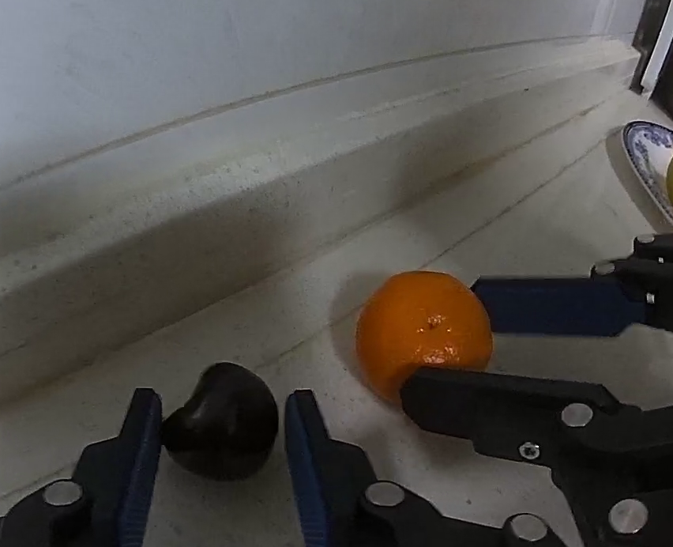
Hey, which is nearer the camera, the surface at column 390, row 69 or the surface at column 28, row 487?
Looks like the surface at column 28, row 487.

Compared to the surface at column 449, row 322, how much farther from the lens is the surface at column 580, row 39 in cm? Roughly is fine.
Depth difference is 17 cm.

Checking: how far is the surface at column 314, row 213 from my camera right now in cm? Roughly is fine.
That's 17 cm.

Tell me the distance between the camera and the surface at column 481, row 383. [cm] Roughly is fine.
The surface at column 481, row 383 sits about 10 cm away.

Compute the depth of the surface at column 608, row 496 in camera coordinates. [cm] Roughly is fine.
About 7 cm.

What is the Euclidean distance between the surface at column 481, row 383 and the surface at column 314, row 213 in cm? Roughly is fine.
Roughly 9 cm in a straight line.

